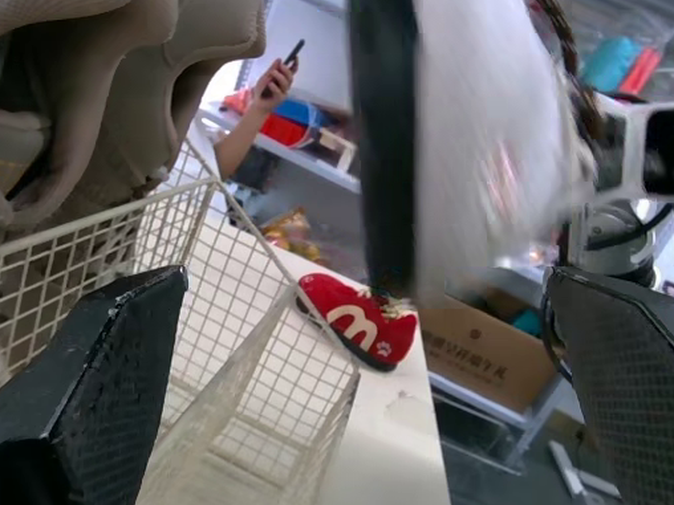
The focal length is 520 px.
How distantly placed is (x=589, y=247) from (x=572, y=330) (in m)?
0.277

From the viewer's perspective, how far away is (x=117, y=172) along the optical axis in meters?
0.227

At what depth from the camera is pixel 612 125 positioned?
0.240 m

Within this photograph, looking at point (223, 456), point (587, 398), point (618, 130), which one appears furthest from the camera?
point (223, 456)

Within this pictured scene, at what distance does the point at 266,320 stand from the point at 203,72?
158 millimetres

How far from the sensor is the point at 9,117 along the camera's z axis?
0.487 feet

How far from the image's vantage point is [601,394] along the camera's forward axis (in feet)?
0.274

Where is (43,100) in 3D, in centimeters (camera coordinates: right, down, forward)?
(-9.8, -5.1, 16.8)

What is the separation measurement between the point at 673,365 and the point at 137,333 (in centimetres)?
7.3

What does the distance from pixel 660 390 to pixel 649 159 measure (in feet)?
0.689

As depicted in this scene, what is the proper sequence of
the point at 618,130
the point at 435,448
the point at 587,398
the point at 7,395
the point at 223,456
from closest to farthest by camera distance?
the point at 7,395
the point at 587,398
the point at 618,130
the point at 223,456
the point at 435,448

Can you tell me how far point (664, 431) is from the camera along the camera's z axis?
0.069 metres

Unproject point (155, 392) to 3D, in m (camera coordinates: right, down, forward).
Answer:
(-0.029, 0.023, 0.084)

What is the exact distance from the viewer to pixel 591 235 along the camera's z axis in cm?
33.6

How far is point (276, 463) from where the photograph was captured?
39.7cm

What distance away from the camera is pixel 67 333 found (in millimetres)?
67

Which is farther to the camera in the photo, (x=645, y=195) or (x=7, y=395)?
(x=645, y=195)

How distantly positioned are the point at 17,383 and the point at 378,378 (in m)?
0.550

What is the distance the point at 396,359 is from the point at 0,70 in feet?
1.661

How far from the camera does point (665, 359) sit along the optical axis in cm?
6.9

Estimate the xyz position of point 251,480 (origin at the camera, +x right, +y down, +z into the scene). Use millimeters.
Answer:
(-61, 163, 373)

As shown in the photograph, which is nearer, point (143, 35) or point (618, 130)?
point (143, 35)
